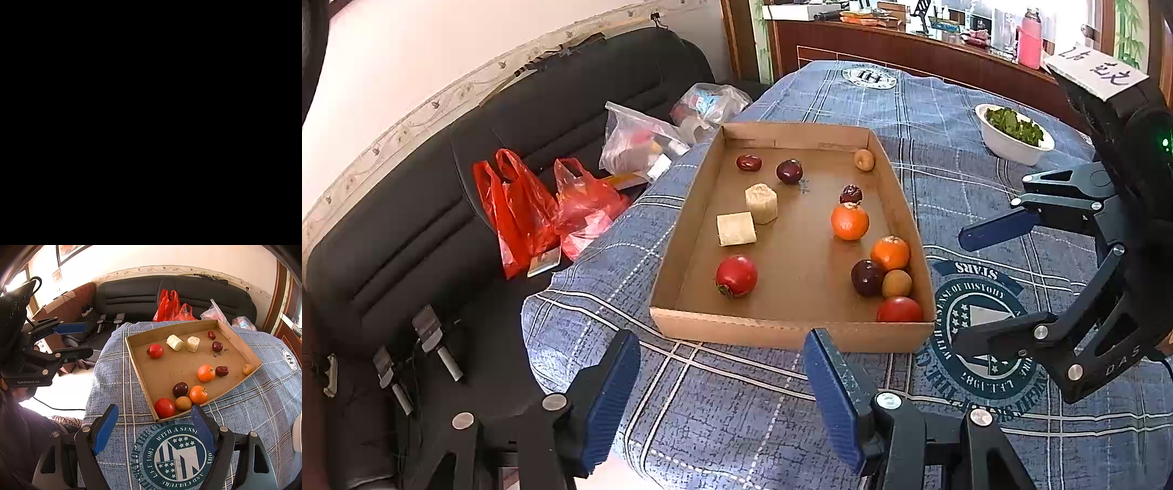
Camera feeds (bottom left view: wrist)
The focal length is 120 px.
estimated depth of the dark plum at pixel <180, 389> (cm): 19.2
the black sofa at pixel <186, 292> → the brown longan at pixel <183, 403> length (cm): 107.7
distance from camera to the brown longan at pixel <183, 403> (cm): 17.8
z offset the black sofa at pixel <186, 292> from the orange at pixel <198, 394> (cm): 66.3
which farther pixel <150, 350> vs pixel <101, 419>: pixel <150, 350>
distance pixel <101, 419> to the dark plum at pixel <180, 389> (cm): 14.0
estimated depth of pixel <116, 297> (cm): 103.1
closest to lens, pixel <82, 451> or pixel <76, 384>: pixel <82, 451>
